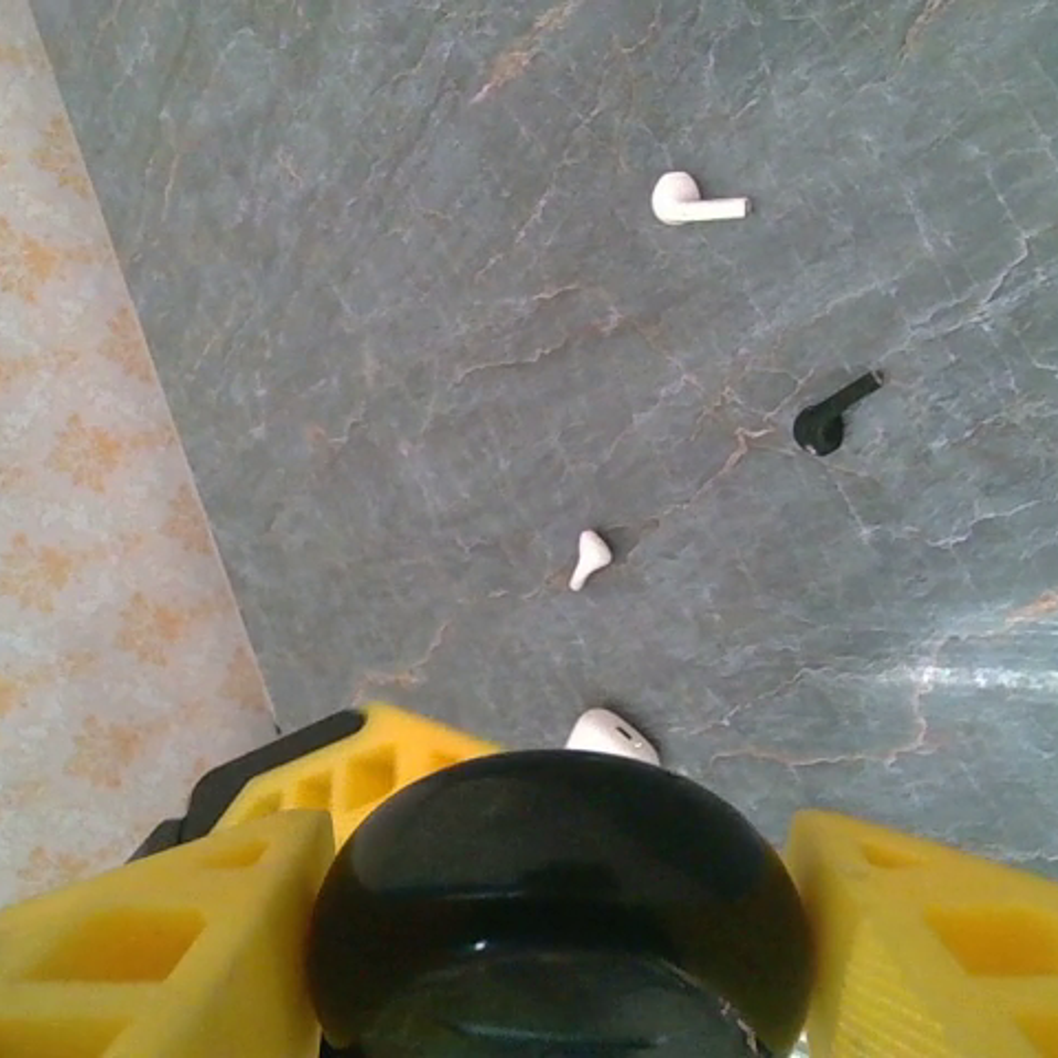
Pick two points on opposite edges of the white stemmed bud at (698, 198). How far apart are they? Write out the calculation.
Actual size ≈ 3.3 cm
Endpoints: (651, 198), (748, 198)
Size in pixels = 748 − 651 = 97 px
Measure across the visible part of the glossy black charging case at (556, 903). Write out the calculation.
Actual size ≈ 4.6 cm
Endpoints: (318, 903), (801, 903)
Size in pixels = 801 − 318 = 483 px
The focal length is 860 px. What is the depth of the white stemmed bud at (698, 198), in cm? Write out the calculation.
Depth = focal length × actual size / size in pixels = 860 × 3.3 / 97 = 29.3 cm
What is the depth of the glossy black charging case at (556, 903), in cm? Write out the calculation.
Depth = focal length × actual size / size in pixels = 860 × 4.6 / 483 = 8.2 cm
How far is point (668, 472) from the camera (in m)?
0.330
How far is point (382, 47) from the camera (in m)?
0.356
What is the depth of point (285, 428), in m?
0.502
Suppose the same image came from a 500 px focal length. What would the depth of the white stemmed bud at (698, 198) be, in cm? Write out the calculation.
Depth = focal length × actual size / size in pixels = 500 × 3.3 / 97 = 17.0 cm
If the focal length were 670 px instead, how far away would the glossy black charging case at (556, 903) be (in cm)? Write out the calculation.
Depth = focal length × actual size / size in pixels = 670 × 4.6 / 483 = 6.4 cm
